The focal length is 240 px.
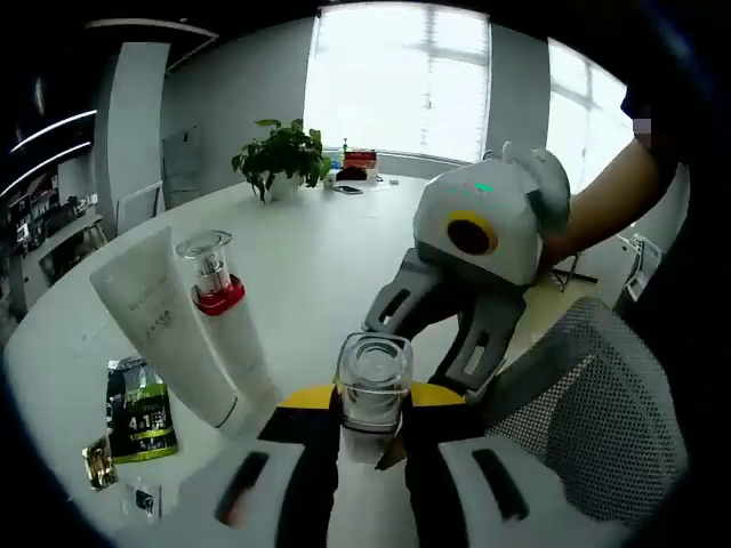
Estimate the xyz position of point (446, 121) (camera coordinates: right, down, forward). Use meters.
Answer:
(0.712, -1.438, 1.881)

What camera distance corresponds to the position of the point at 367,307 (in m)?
0.35

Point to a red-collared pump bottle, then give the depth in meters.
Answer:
(223, 320), 0.148 meters

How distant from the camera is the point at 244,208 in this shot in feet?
2.59

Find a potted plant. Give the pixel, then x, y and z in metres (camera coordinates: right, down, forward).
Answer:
[280, 153], at (-0.322, -0.426, 0.741)

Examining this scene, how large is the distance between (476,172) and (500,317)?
0.09 metres

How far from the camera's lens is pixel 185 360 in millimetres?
115

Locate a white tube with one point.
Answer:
(166, 332)

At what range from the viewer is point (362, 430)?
0.10 metres

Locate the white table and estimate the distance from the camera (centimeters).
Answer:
(320, 263), 46.3 centimeters

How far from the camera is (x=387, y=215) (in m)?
0.77

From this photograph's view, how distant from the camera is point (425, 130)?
1.97 metres

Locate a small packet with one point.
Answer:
(143, 500)

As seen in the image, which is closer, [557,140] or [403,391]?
[403,391]

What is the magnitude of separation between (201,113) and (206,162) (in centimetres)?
70.9

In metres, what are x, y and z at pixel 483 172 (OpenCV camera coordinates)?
(0.058, -0.051, 0.106)

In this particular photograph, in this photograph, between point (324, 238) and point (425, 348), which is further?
point (324, 238)

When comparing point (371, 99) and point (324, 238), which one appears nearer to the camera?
point (324, 238)

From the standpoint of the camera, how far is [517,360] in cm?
19.7

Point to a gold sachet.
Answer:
[97, 462]

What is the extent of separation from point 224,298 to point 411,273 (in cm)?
13.3

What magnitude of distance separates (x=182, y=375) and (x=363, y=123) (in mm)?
2454

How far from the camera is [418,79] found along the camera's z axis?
170.6cm
